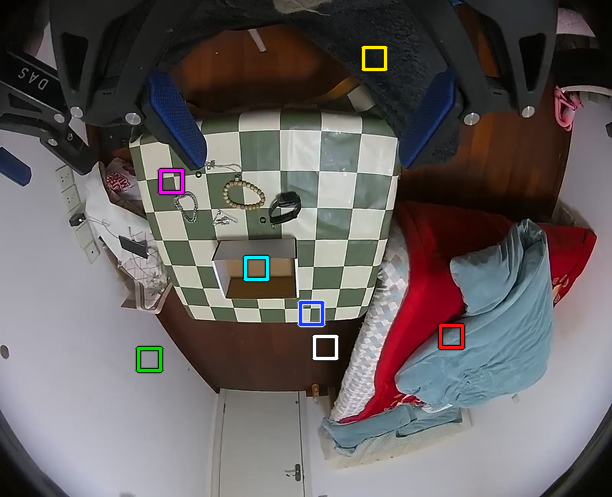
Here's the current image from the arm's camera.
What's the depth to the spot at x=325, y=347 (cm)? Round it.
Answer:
159cm
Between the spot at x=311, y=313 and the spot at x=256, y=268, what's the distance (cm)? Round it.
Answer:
23cm
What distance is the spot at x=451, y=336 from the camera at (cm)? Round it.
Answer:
63cm
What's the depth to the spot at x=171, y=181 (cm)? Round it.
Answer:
43cm
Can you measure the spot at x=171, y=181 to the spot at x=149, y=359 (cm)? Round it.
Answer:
125cm
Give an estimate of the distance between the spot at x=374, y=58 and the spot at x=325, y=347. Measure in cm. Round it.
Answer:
170cm
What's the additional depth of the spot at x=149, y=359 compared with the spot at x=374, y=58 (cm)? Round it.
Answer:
76cm
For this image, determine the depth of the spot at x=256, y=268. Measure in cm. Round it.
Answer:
57cm
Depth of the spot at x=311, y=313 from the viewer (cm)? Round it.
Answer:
67cm
